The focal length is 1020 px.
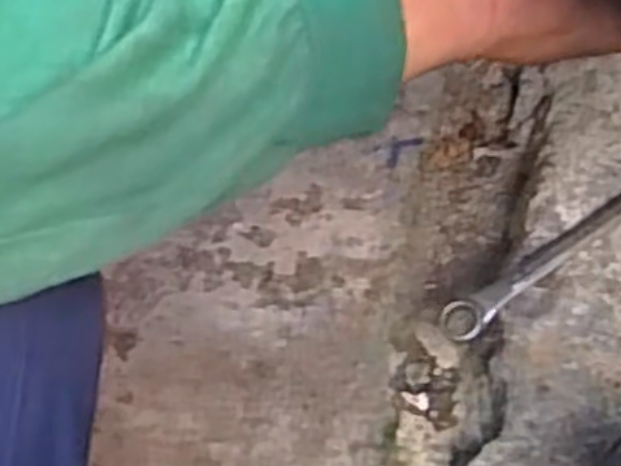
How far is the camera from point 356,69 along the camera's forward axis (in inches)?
13.22

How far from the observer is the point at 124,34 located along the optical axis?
0.945 ft

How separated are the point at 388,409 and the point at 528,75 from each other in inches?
10.73

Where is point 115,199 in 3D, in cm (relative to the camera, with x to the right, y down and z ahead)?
(-5.7, -1.0, 30.0)

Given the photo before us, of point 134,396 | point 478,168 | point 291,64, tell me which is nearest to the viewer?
point 291,64

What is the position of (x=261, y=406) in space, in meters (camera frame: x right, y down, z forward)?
(-0.029, 0.105, 0.617)

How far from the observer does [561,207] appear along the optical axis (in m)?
0.638

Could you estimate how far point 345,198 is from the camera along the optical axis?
0.698 meters

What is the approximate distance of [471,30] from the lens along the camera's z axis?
1.187 feet

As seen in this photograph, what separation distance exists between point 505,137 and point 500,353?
191 millimetres

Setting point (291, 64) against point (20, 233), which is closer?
point (20, 233)

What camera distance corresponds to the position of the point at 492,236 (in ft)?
2.212

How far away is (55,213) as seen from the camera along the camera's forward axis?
0.289 m

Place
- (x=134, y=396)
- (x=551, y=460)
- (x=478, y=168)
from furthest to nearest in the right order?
(x=478, y=168)
(x=134, y=396)
(x=551, y=460)

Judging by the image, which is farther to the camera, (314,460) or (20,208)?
(314,460)

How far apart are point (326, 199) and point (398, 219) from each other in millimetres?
52

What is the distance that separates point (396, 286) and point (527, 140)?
14.2cm

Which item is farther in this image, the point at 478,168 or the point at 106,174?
the point at 478,168

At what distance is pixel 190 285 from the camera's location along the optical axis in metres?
0.670

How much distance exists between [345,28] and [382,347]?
330mm

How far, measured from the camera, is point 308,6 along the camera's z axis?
0.326 m

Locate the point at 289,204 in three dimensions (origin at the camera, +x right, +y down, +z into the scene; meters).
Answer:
(-0.014, -0.020, 0.699)
